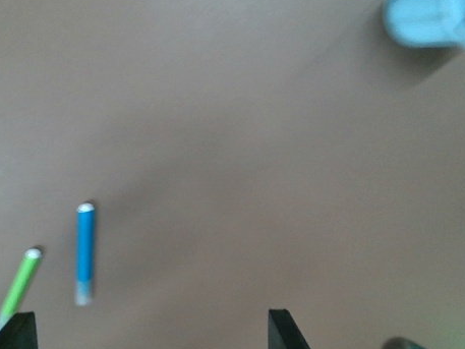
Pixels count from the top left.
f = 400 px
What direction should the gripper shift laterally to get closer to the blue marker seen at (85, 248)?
Left
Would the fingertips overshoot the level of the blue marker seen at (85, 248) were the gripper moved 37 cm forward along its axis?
Yes
